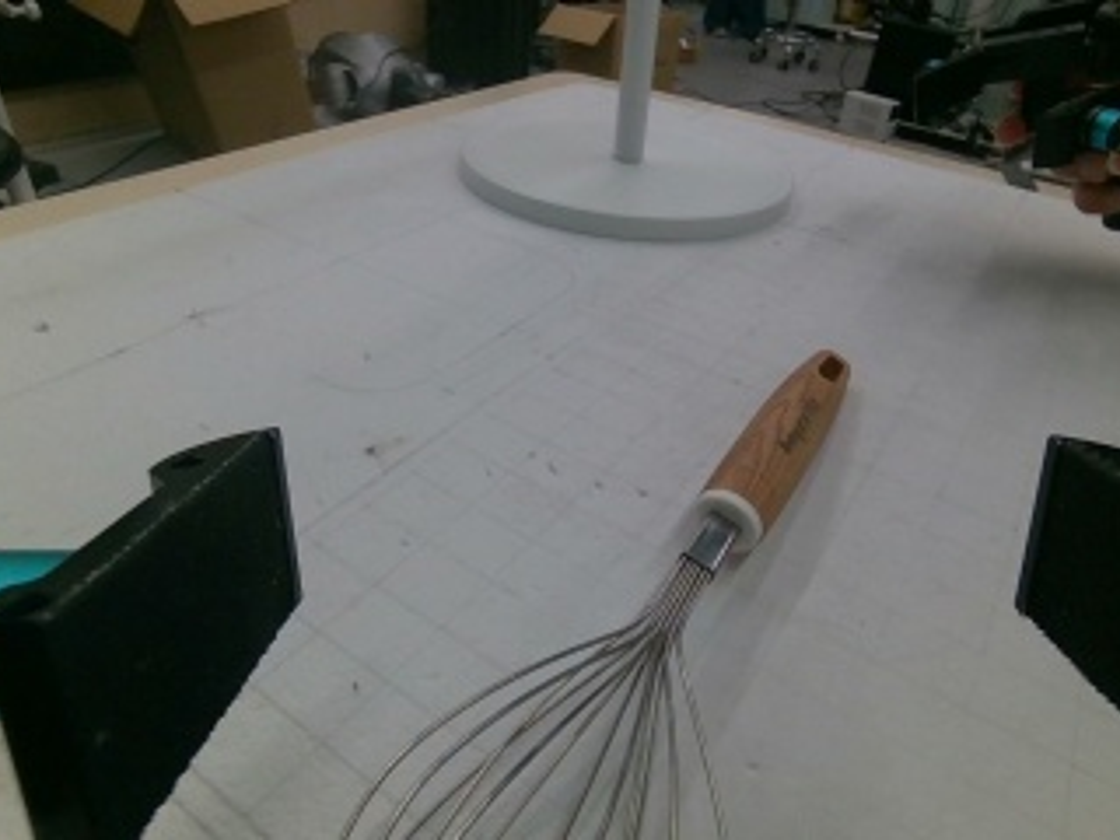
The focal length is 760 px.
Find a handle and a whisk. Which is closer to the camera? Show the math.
Handle: at (764, 463), depth ≈ 22.2 cm
Whisk: at (551, 757), depth ≈ 16.9 cm
Comparison: 16.9 < 22.2
Closer: whisk
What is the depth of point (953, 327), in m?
0.355
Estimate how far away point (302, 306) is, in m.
0.321
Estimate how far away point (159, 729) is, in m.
0.066
